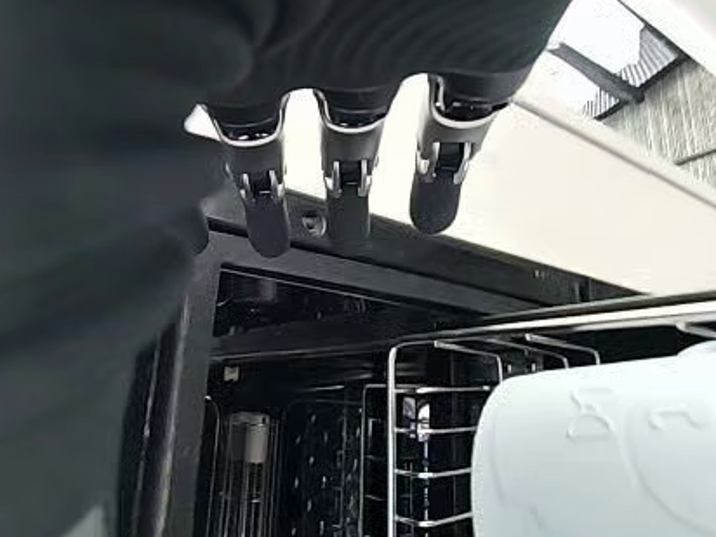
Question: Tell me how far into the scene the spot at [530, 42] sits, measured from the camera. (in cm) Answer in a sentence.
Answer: It's roughly 9.0cm from the lens.

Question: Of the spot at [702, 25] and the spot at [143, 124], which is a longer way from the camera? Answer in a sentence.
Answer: The spot at [702, 25] is farther.

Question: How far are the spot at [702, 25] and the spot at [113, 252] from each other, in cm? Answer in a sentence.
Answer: That's roughly 92.3cm.

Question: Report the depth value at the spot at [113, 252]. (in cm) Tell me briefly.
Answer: Close to 6.1cm.

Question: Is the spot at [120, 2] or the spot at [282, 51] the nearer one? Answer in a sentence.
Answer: The spot at [120, 2] is closer.

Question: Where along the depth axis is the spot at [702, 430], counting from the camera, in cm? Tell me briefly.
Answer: 13.7cm or so.

